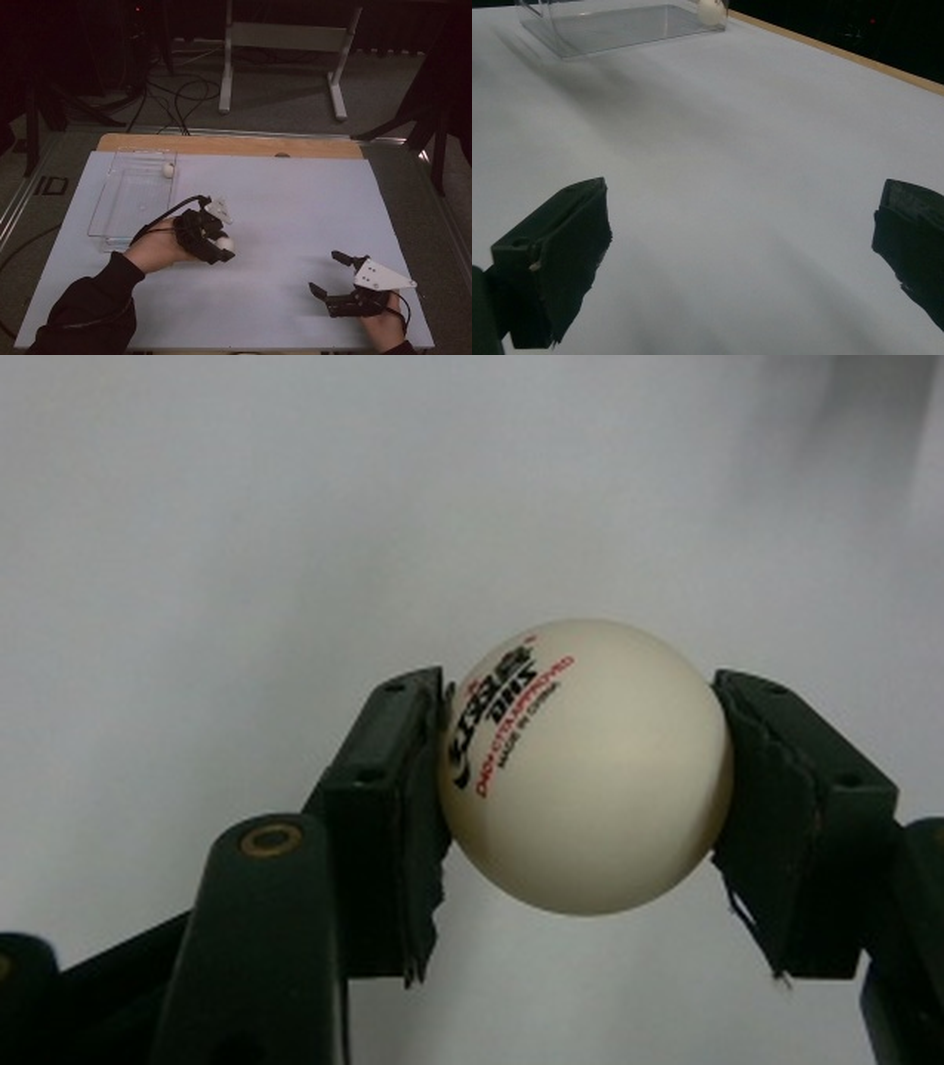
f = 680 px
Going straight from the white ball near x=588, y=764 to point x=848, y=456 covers 23.3 cm.
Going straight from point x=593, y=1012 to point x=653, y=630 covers 11.9 cm.
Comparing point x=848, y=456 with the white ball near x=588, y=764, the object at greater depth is point x=848, y=456.
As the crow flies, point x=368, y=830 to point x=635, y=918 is 15.5 cm.
